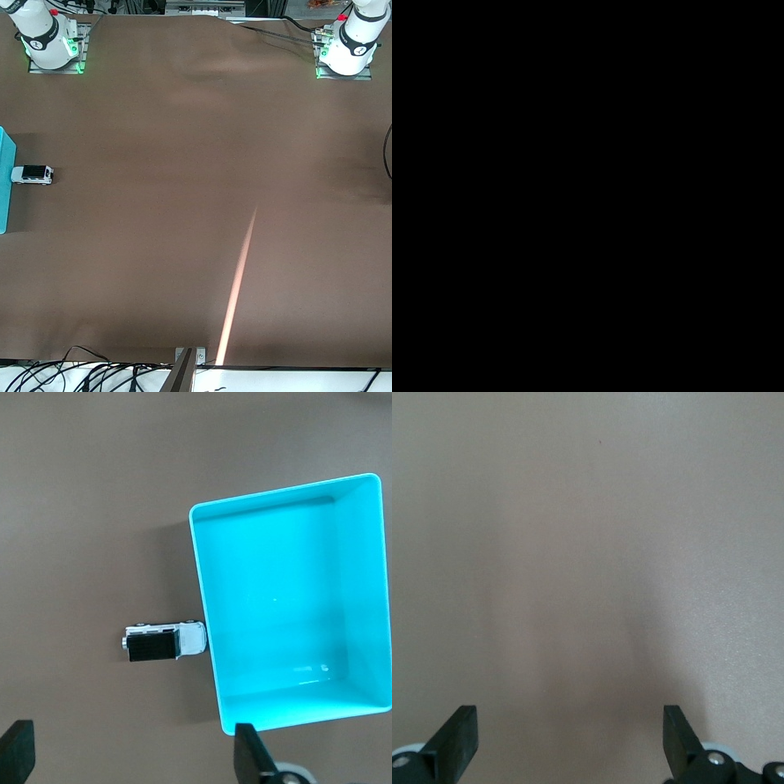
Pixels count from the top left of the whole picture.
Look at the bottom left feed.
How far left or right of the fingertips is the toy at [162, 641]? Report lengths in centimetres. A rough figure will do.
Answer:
Should be 2cm to the right.
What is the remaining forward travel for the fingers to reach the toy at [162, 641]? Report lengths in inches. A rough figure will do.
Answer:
14in in the pointing direction.
